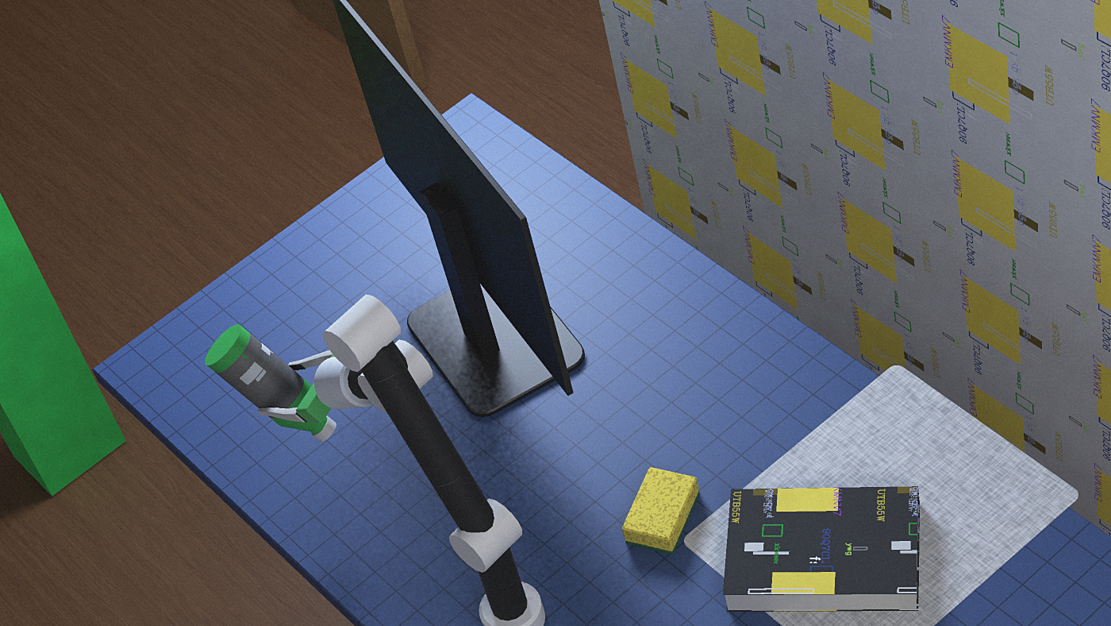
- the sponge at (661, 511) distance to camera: 2.79 m.
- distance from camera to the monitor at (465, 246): 2.88 m.
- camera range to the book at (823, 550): 2.71 m.
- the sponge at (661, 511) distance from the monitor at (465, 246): 0.41 m.
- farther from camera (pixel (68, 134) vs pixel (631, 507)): Pixel (68, 134).
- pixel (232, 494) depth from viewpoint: 2.97 m.
